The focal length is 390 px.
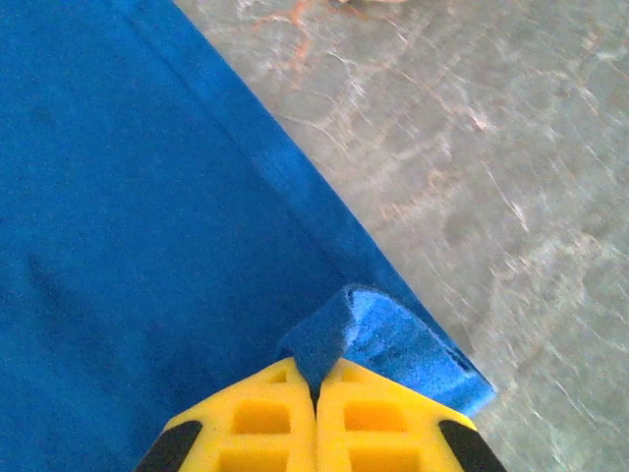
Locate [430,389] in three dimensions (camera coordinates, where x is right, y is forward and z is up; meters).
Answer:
(0.041, 0.141, -0.058)

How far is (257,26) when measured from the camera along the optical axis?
146mm

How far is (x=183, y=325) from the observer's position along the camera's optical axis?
0.146 m

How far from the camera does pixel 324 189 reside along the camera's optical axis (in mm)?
148

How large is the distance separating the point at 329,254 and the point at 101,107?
10.1 cm

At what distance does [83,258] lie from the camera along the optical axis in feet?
0.471

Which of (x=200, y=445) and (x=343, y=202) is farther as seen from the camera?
(x=343, y=202)

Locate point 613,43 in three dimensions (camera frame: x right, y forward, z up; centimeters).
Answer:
(11.9, 15.4, 7.6)

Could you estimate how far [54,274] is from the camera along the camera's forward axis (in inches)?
5.65

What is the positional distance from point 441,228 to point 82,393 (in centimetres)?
15.2

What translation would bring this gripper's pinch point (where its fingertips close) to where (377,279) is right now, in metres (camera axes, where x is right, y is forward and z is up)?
(0.023, 0.056, 0.017)

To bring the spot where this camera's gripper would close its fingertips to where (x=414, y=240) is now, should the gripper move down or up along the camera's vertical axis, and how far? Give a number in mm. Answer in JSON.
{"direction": "up", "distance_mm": 32}

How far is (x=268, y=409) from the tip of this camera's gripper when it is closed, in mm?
25

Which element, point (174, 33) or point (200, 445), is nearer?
point (200, 445)

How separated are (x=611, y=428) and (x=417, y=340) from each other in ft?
0.324

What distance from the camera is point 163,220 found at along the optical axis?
0.475 feet

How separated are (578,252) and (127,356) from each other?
18.3cm

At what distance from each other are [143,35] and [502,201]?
0.152 meters

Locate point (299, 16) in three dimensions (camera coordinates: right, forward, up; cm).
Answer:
(-0.7, 14.7, 8.3)

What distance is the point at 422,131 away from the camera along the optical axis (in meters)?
0.150

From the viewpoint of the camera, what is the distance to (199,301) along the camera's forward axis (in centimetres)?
14.6

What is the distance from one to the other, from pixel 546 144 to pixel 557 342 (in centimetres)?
8.1

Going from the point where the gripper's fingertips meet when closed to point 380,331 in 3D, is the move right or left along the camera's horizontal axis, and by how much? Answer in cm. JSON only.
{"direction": "right", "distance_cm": 2.1}

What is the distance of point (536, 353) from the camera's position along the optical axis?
0.510ft

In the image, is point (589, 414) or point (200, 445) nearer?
point (200, 445)
